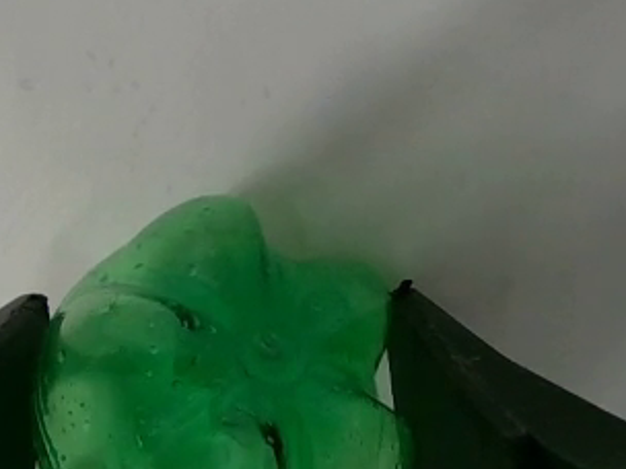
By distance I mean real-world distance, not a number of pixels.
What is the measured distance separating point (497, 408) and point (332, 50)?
64 millimetres

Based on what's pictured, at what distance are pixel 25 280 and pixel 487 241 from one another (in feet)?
0.41

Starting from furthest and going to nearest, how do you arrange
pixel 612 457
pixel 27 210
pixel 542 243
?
1. pixel 27 210
2. pixel 542 243
3. pixel 612 457

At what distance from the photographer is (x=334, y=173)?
14.3 cm

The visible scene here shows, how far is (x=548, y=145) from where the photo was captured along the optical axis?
122 mm

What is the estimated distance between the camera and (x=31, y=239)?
0.642 ft

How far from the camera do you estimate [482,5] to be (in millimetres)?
115

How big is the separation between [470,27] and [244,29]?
0.127ft

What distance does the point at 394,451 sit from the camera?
0.12m

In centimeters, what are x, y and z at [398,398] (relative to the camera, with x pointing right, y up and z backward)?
(1.4, -2.7, -13.9)

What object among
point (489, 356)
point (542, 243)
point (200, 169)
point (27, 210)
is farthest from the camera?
point (27, 210)

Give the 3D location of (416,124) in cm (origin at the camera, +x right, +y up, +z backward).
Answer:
(1.6, 1.7, -13.0)

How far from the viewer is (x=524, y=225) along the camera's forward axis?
0.429 feet

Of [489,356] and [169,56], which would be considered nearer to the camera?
[489,356]

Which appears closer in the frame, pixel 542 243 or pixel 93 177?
pixel 542 243

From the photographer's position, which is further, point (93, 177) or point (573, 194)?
point (93, 177)

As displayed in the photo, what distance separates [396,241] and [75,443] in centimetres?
6.4

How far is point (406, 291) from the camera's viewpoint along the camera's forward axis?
0.468 ft

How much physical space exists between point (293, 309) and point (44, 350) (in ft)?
0.14

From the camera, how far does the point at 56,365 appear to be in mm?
120

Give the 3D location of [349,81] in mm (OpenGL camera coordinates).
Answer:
(6, 25, -131)

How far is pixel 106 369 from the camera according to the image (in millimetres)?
113
